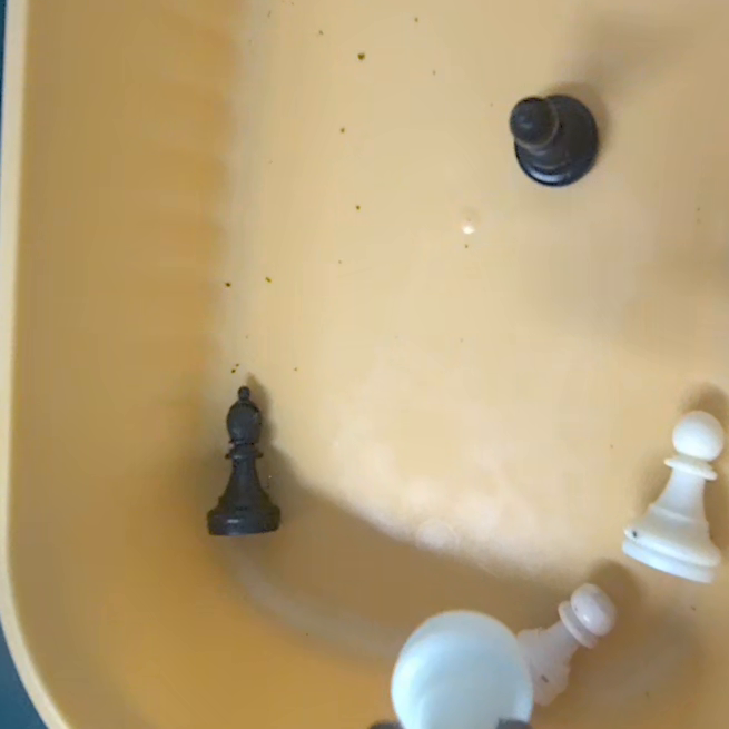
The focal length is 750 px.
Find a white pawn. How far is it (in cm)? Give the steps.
Position in the image: (672, 542)
Edges: (663, 571), (718, 423)
Size in pixels = sqrt((718 - 663)^2 + (571 - 423)^2) = 158 px
Actual size ≈ 3.3 cm
Depth = focal length * actual size / size in pixels = 750 * 3.3 / 158 = 15.7 cm
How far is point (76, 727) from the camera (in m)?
0.16
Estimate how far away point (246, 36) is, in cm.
20.3
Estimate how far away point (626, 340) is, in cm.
18.1
